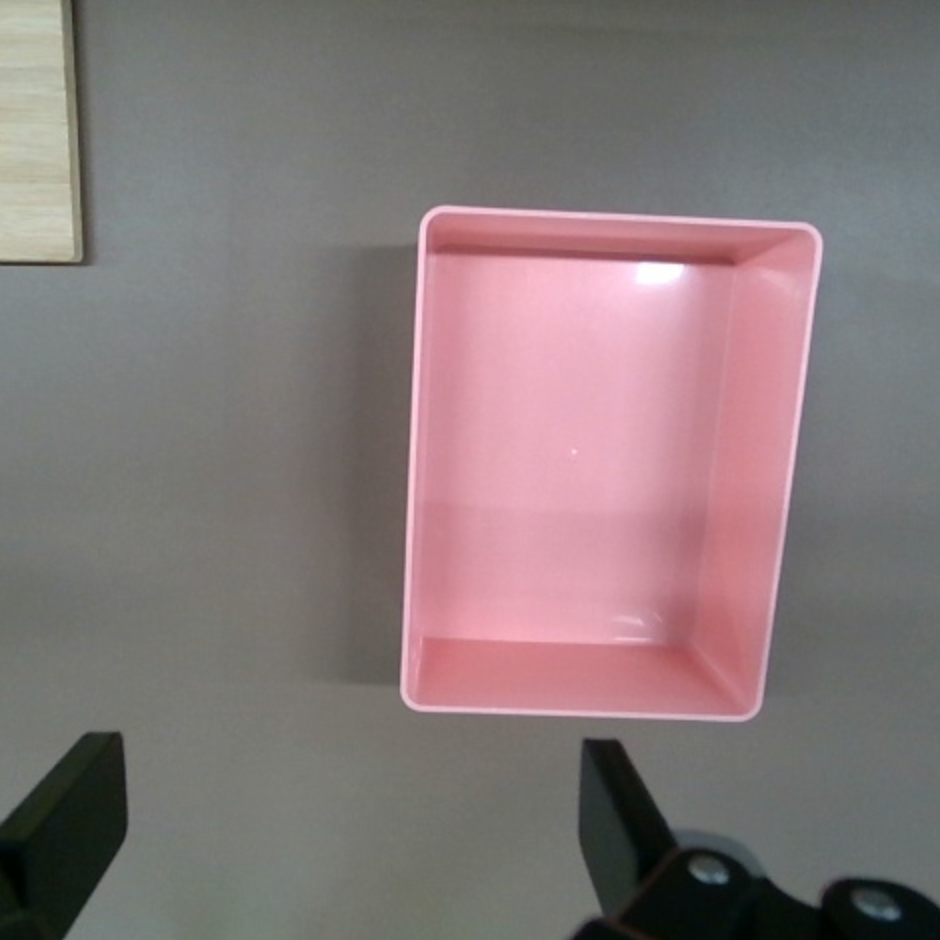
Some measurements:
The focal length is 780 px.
| lateral and vertical fingertip move to the bin near (x=759, y=469) | right: 247 mm; up: 20 mm |
| remaining stroke from the fingertips to the bin near (x=759, y=469) | 355 mm |
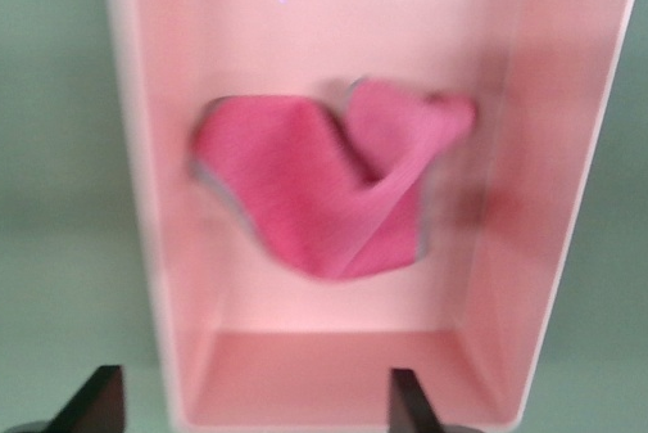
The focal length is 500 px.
| lateral and vertical fingertip move to the cloth near (x=330, y=193) | right: 38 mm; up: 44 mm |
| remaining stroke from the fingertips to the bin near (x=189, y=291) | 193 mm |
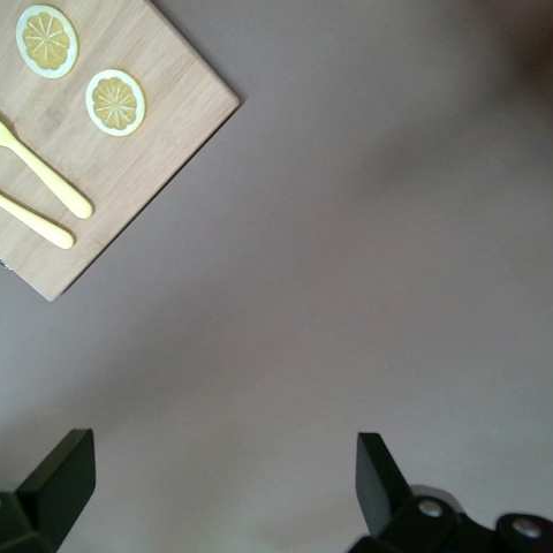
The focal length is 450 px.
| lateral and vertical fingertip move to the board near (x=60, y=138) | left: 186 mm; up: 166 mm |
| remaining stroke from the fingertips to the board near (x=60, y=138) | 306 mm |
